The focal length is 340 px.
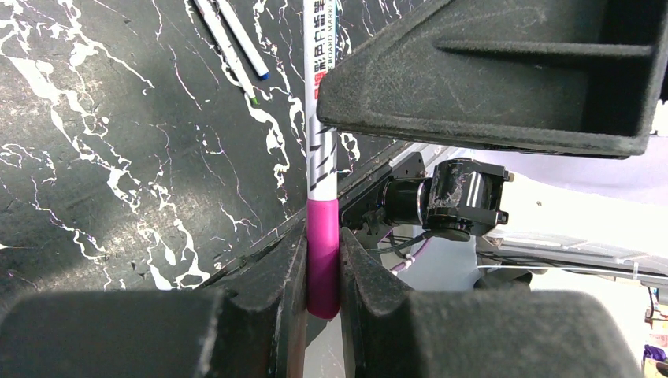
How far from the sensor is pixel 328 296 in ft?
0.380

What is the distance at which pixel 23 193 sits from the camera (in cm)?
20.5

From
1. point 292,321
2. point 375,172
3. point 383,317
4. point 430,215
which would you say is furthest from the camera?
point 375,172

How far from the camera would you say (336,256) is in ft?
0.387

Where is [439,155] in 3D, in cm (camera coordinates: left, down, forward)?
(-18.8, -6.2, 57.7)

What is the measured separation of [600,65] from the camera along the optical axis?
8.6 centimetres

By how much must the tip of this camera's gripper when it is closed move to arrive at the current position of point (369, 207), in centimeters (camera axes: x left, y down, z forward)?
(-5.4, 0.1, 28.6)

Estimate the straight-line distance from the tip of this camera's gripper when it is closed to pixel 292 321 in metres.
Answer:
0.072

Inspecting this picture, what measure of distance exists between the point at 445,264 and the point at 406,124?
55.8 centimetres

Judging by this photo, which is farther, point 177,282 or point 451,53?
point 177,282

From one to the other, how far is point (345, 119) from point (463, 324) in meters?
0.065

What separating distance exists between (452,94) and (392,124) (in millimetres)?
18

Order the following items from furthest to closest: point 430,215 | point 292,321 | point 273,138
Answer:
point 430,215 → point 273,138 → point 292,321

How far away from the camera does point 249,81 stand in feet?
1.025

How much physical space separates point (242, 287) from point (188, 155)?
222mm

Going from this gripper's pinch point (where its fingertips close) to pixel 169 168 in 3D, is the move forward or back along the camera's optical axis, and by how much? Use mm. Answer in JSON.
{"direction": "forward", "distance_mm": 117}

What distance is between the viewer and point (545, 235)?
13.68 inches

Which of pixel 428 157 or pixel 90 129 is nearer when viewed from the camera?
pixel 90 129

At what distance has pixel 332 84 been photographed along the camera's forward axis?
0.288 feet

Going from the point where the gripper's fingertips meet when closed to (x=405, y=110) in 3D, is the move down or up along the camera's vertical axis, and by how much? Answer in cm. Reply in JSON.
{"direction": "up", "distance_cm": 4.0}

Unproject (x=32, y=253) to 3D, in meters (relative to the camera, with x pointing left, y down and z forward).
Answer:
(0.183, 0.038, 0.208)

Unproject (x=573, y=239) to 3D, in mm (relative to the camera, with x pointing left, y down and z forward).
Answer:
(-249, 47, 342)

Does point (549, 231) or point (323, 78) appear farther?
point (549, 231)

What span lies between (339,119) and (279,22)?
30.0 centimetres

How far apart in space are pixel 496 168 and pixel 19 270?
40.5cm

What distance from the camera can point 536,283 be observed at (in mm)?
746

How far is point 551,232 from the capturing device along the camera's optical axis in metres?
0.341
